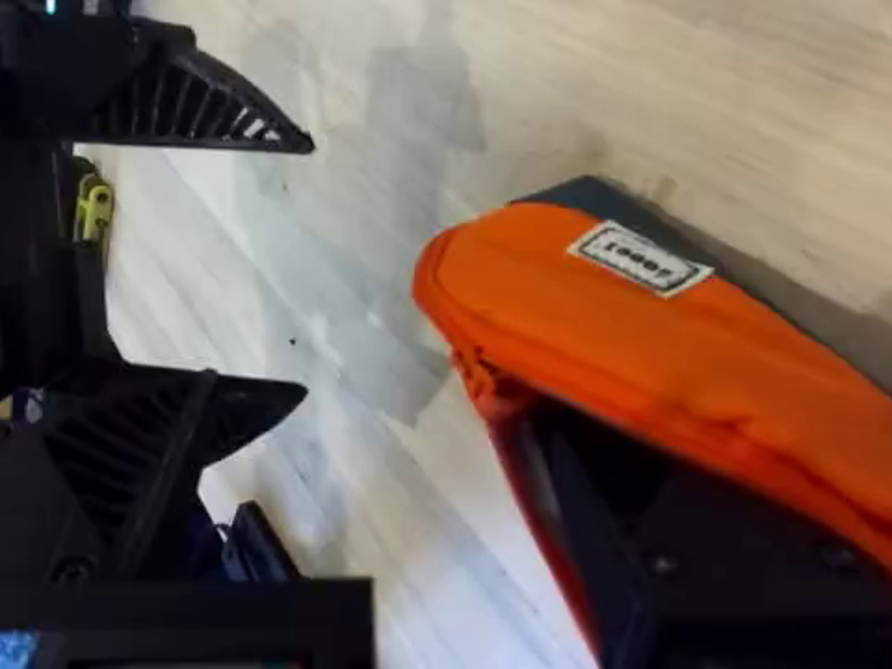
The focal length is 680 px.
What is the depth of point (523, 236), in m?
0.226
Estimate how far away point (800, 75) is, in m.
0.201
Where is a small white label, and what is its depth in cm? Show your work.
Position in the image: (612, 248)
Opposite edges: (585, 234), (694, 286)
Size in the image = sqrt((694 - 585)^2 + (286 - 234)^2) = 121 px
Physical size: about 3.6 cm
Distance from the camera = focal length * physical size / size in the image = 680 * 3.6 / 121 = 20.2 cm
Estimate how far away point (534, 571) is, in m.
0.299
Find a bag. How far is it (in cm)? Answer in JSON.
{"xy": [588, 314], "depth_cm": 18.4}
